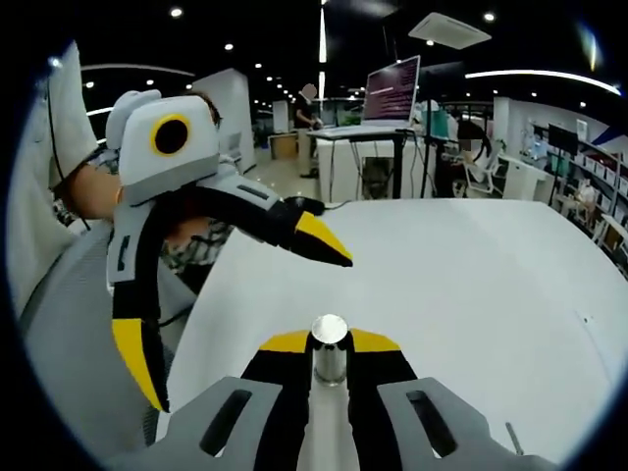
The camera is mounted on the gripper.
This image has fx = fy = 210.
[request] Compared to the pin seen at 329,354, how much farther from the lens is the surface at 409,127?
[reply] About 36.4 cm.
[request] Compared to the surface at 410,270, how much farther from the lens is the surface at 232,126?
[reply] About 299.3 cm.
[request] Compared to the surface at 386,167, how much farther from the lens is the surface at 255,139?
[reply] About 265.7 cm.
[request] Is the surface at 262,355 further back in the scene than the surface at 402,259?
[reply] No.
[request] Give the 3D distance separating the surface at 386,167 and the pin seen at 329,354.
[reply] About 221.3 cm.
